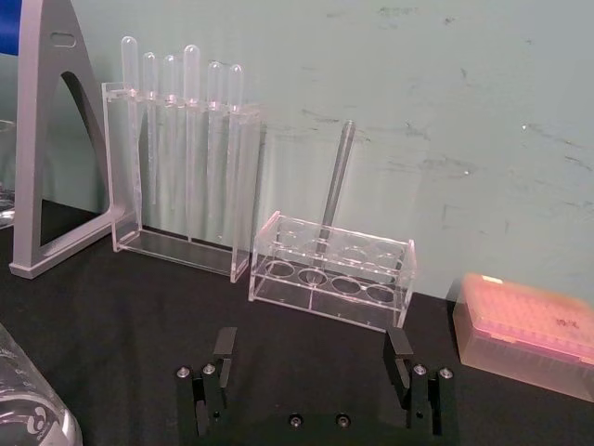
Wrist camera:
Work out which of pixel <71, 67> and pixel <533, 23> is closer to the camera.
pixel <533, 23>

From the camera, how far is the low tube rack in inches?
16.7 inches

